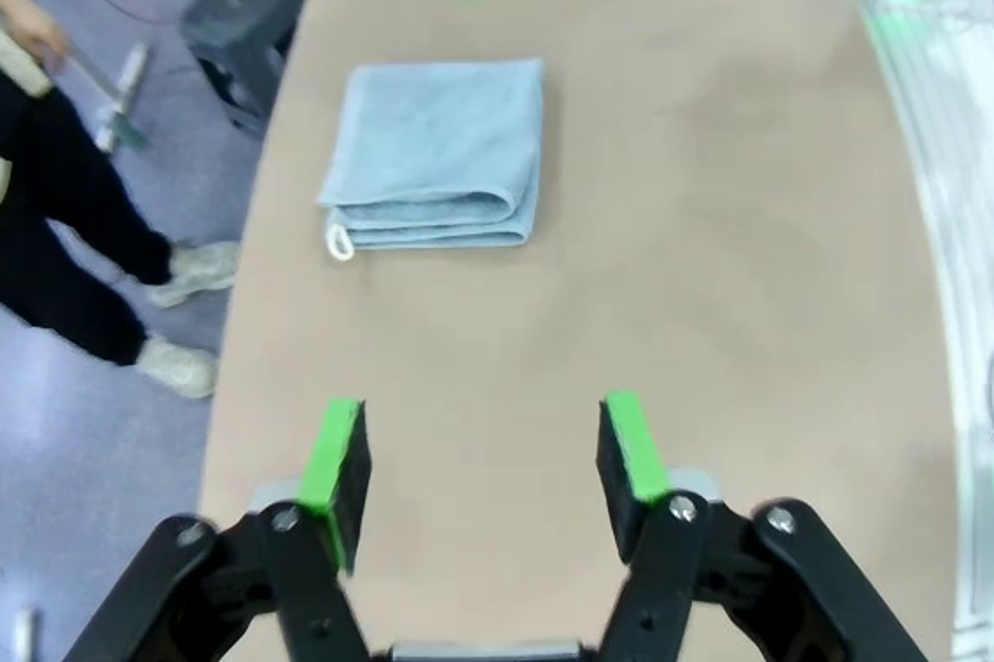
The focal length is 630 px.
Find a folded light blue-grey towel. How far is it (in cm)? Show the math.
Position in the image: (437, 156)
Edges: (333, 158), (541, 152)
Size in pixels = √((541 − 333)² + (158 − 152)²) = 208 px
Real size ≈ 18.0 cm
Depth = focal length × real size ÷ size in pixels = 630 × 18.0 ÷ 208 = 54.5 cm
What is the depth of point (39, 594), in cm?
129.5
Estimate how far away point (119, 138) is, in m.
1.744
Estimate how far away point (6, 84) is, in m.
0.775
